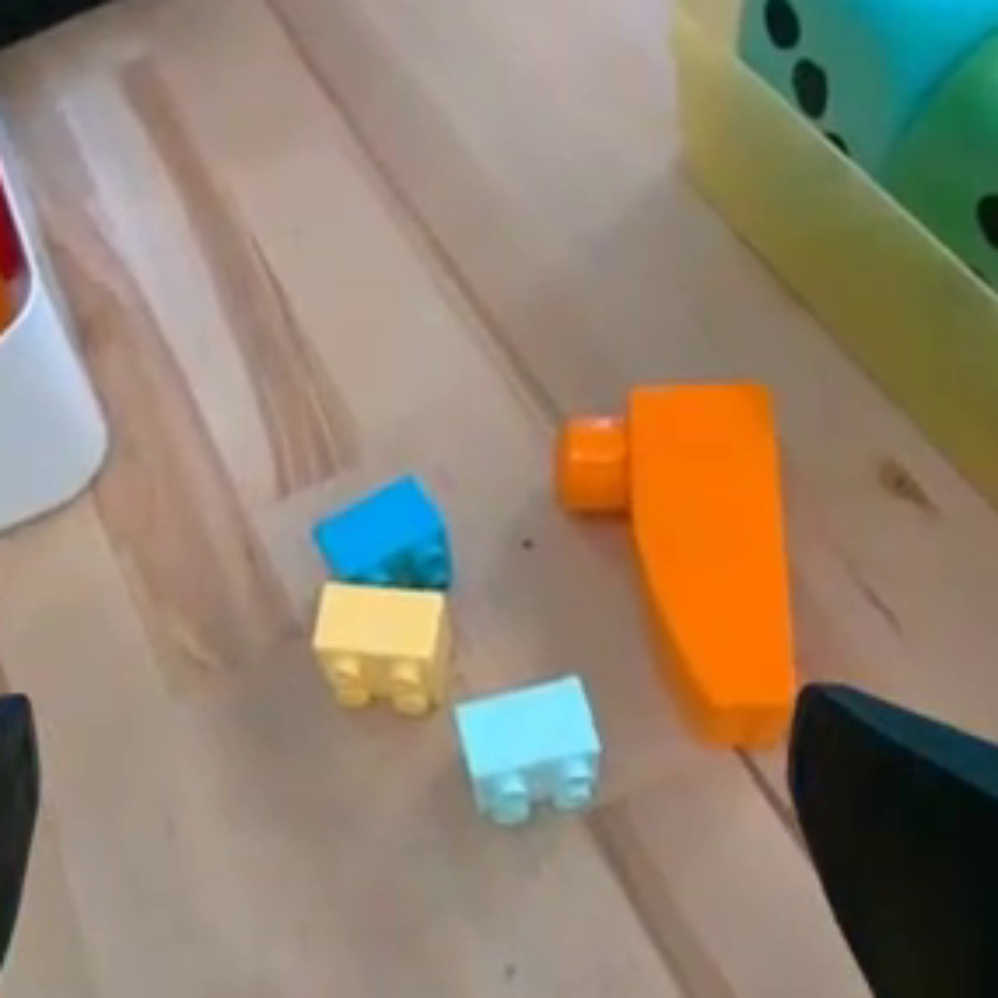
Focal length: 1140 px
Does the width of the light blue block @ 530,726 exceed 7 cm? (Y/N) N.
Could you estimate how far the light blue block @ 530,726 is from the camera? Tell me briefly. I'd say 27.4 cm.
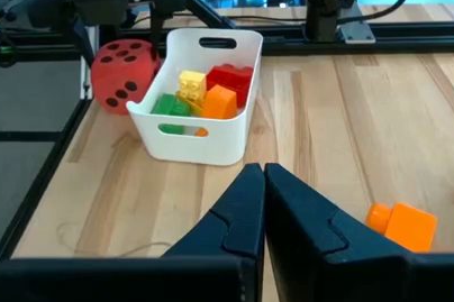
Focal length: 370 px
Does the width of the red die @ 125,67 exceed 4 cm? (Y/N) Y.
Could you estimate how far the red die @ 125,67 is from the camera? Tell me briefly. I'd say 46.6 cm.
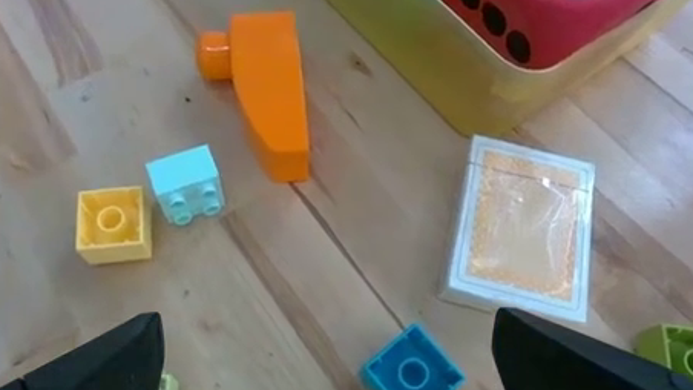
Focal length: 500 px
Does the width of the yellow block @ 114,235 exceed 5 cm? (Y/N) N.
Could you estimate how far the yellow block @ 114,235 is from the camera? Tell me briefly. I'd say 23.9 cm.
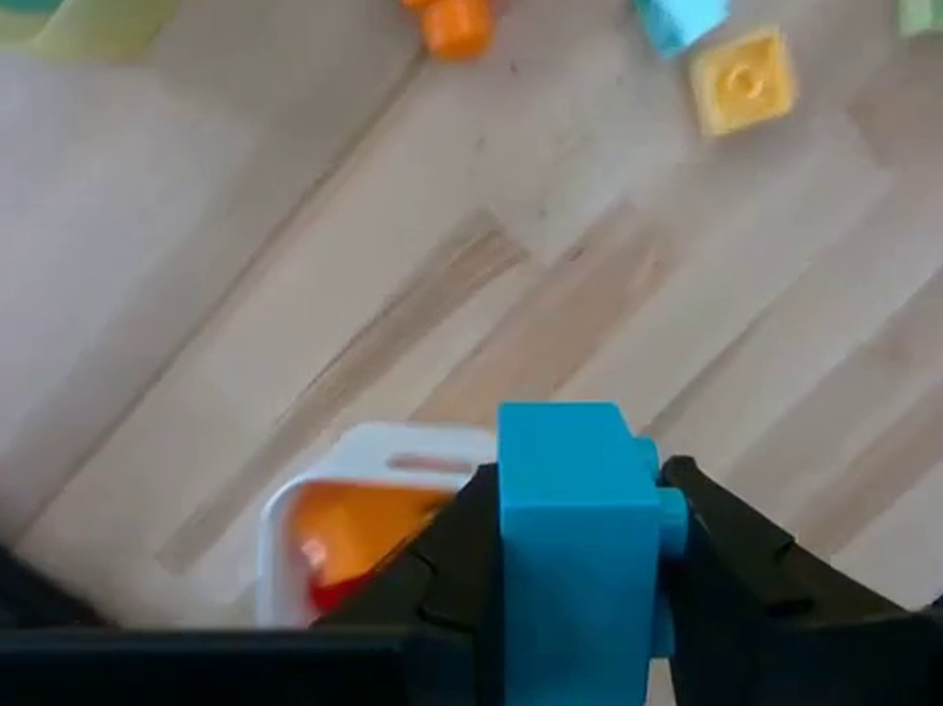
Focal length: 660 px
Could you estimate how far the light-blue block @ 592,523 is from the camera? Tell me briefly. I'd say 7.8 cm.
